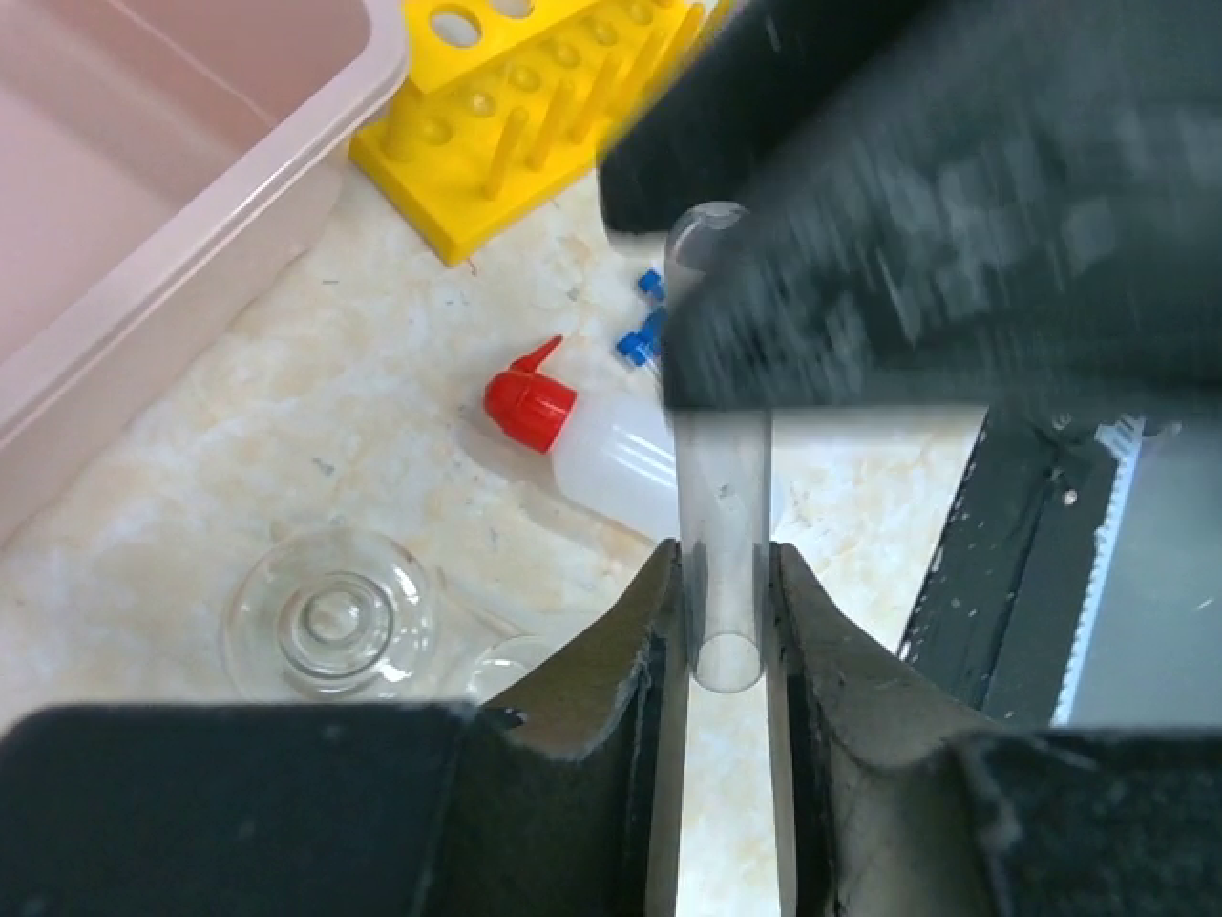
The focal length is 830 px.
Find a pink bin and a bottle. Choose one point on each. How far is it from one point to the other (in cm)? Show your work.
Pink bin: pixel (132, 125), depth ≈ 37.0 cm
Bottle: pixel (604, 438), depth ≈ 38.3 cm
Difference in the image plane ≈ 25.6 cm
Depth difference = 38.3 − 37.0 = 1.3 cm
Distance = √(difference in the image plane² + depth difference²) = √(25.6² + 1.3²) = 25.6 cm
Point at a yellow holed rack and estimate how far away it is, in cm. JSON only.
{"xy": [526, 85], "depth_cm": 44.7}
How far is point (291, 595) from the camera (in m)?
0.332
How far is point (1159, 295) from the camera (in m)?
0.070
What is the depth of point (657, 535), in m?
0.409
